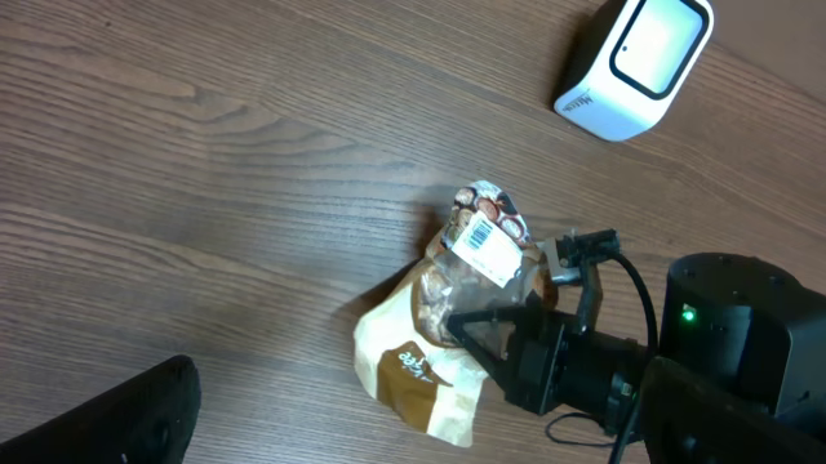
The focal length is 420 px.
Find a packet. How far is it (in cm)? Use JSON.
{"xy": [480, 270], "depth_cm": 30.7}
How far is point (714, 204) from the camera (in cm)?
48.7
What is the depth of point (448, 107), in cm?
39.1
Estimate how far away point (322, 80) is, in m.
0.357
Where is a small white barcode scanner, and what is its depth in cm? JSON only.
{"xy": [638, 50], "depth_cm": 36.5}
